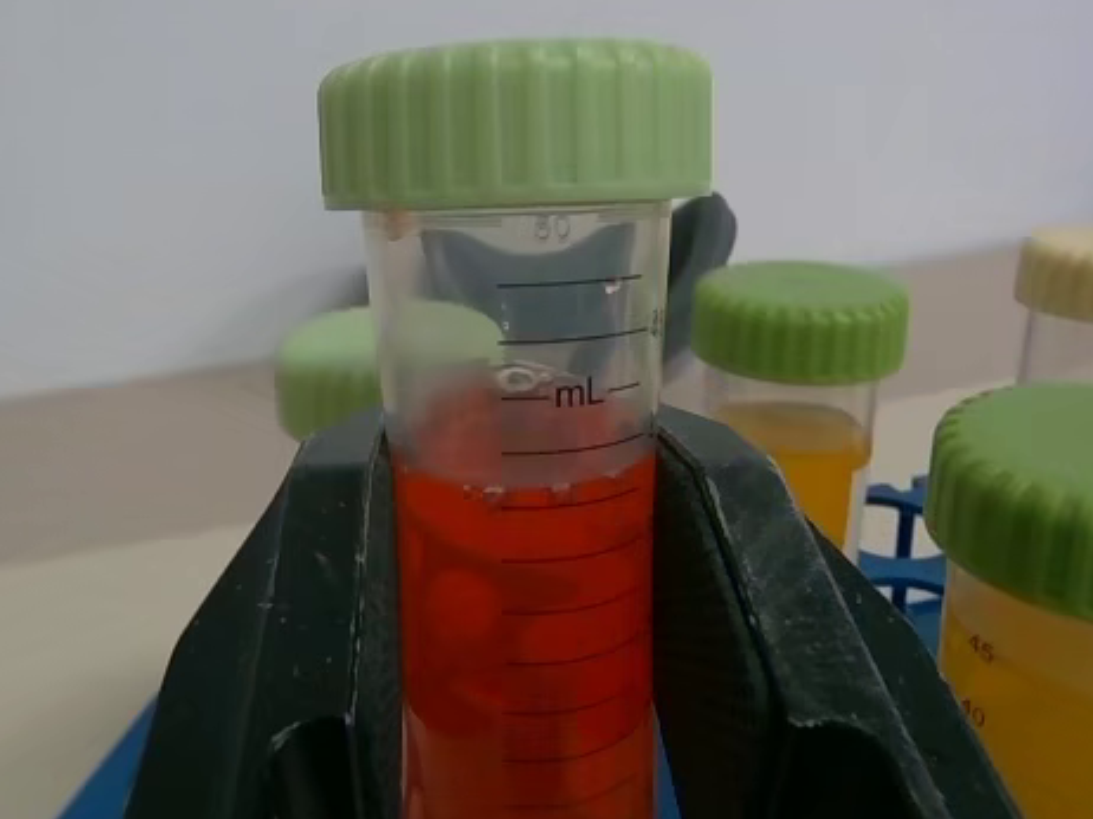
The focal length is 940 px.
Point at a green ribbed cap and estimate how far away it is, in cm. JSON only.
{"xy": [559, 119], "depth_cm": 6.7}
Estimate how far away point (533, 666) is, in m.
0.08
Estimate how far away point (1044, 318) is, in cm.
17.1
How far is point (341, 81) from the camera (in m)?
0.07
